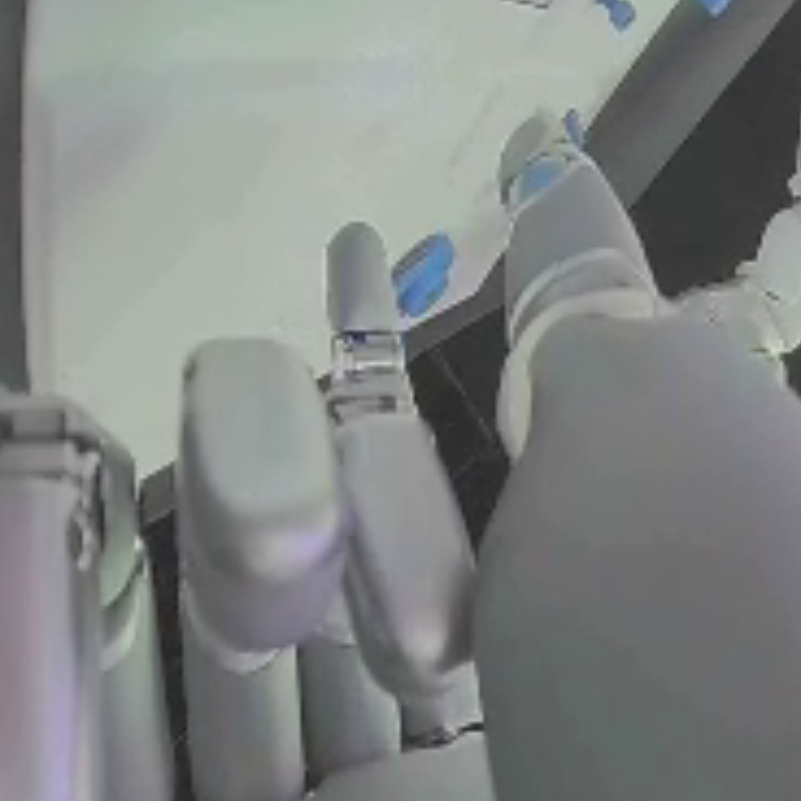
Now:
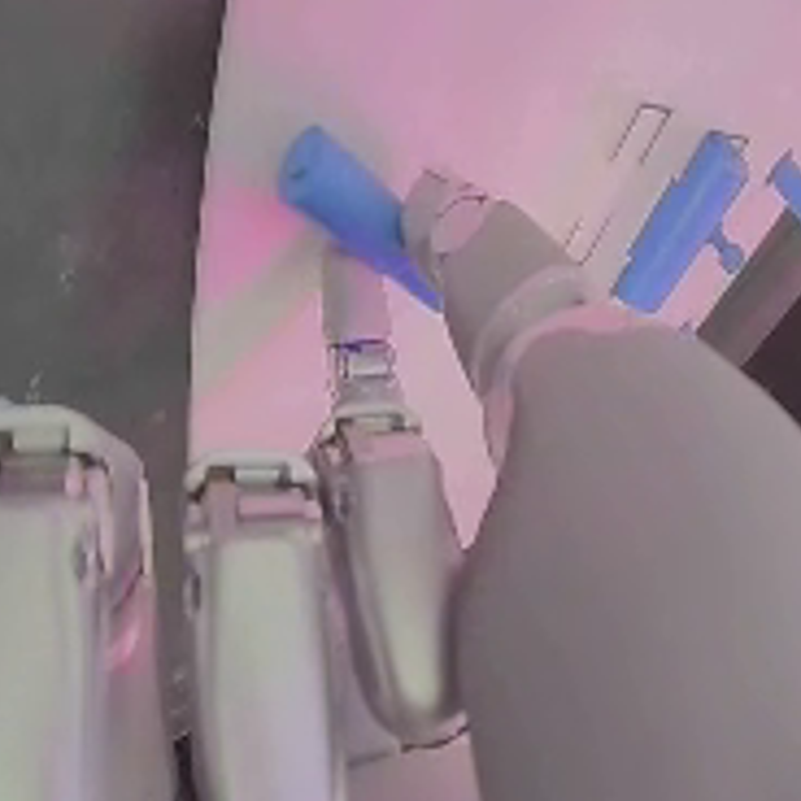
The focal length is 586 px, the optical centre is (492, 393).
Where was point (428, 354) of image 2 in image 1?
[304, 29]
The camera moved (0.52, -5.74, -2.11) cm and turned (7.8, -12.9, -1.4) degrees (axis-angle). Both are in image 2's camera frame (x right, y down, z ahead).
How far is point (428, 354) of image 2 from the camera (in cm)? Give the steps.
Match in image 1: (304, 29)
Lens distortion: too large to triangulate
Estimated depth ≈ 20.5 cm
